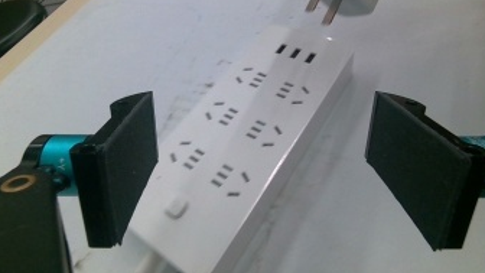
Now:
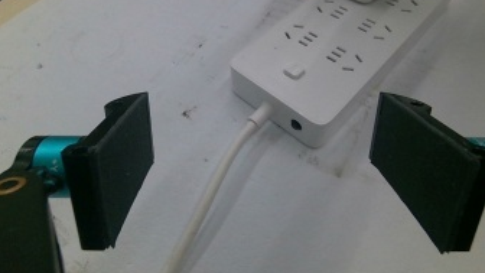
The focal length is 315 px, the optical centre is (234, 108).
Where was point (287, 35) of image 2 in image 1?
[173, 157]
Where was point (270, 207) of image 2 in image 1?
out of view
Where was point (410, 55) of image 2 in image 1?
[315, 144]
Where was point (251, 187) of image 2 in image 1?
out of view
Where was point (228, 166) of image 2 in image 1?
out of view
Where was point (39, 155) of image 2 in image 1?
on the gripper
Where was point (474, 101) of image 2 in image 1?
[383, 195]
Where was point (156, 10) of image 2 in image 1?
[58, 130]
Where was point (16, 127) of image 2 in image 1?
out of view
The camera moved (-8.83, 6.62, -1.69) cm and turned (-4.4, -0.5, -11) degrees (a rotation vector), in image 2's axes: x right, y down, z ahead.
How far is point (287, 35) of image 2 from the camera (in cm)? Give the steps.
In image 1: (173, 157)
Lens distortion: small
Without the rotation = (173, 157) rotated by (4.4, 0.5, 11) degrees = (170, 120)
Shift in x = 170 - 287 = -117 px
Pixels from centre = 170 - 234 = -64 px
Depth = (focal length × move right - pixels from centre × move ahead) / shift = (315 × (-8.83) - (-64) × (-1.69)) / (-117) = (-2781.45 - 108.16) / (-117) = -2889.61 / (-117) = 24.7 cm
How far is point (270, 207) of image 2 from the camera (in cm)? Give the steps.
In image 1: out of view, so can't triangulate
Estimated depth ≈ 19.8 cm
